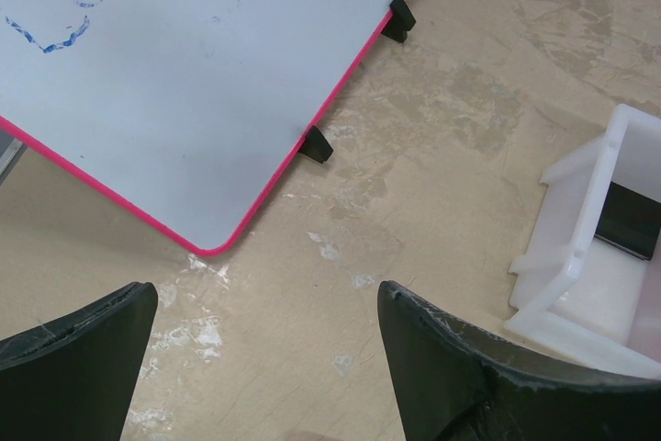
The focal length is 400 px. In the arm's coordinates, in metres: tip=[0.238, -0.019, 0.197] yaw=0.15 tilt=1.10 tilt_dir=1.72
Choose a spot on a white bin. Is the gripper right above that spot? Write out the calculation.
White bin: pixel (569, 266)
Where the gripper would land: (271, 314)
Error right in the picture ≈ 0.197 m
Error up in the picture ≈ 0.028 m
Picture right, in the arm's axes = (cos(yaw), sin(yaw)) = (cos(0.15), sin(0.15)) = (0.989, 0.149)
Picture up, in the arm's axes = (-sin(yaw), cos(yaw)) = (-0.149, 0.989)
Move = error right * picture right + error up * picture up = 0.197 * (0.989, 0.149) + 0.028 * (-0.149, 0.989) = (0.191, 0.057) m
New position = tip + move = (0.238, -0.019) + (0.191, 0.057) = (0.429, 0.038) m
Distance to move = sqrt(0.191^2 + 0.057^2) = 0.199 m
Lined up (within 0.02 m)? 0.199 >= 0.02, so no
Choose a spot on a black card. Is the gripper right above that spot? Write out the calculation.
Black card: pixel (629, 220)
Where the gripper would land: (271, 314)
Error right in the picture ≈ 0.312 m
Error up in the picture ≈ 0.080 m
Picture right, in the arm's axes = (cos(yaw), sin(yaw)) = (cos(0.15), sin(0.15)) = (0.989, 0.149)
Picture up, in the arm's axes = (-sin(yaw), cos(yaw)) = (-0.149, 0.989)
Move = error right * picture right + error up * picture up = 0.312 * (0.989, 0.149) + 0.080 * (-0.149, 0.989) = (0.297, 0.126) m
New position = tip + move = (0.238, -0.019) + (0.297, 0.126) = (0.535, 0.107) m
Distance to move = sqrt(0.297^2 + 0.126^2) = 0.323 m
Lined up (within 0.02 m)? 0.323 >= 0.02, so no
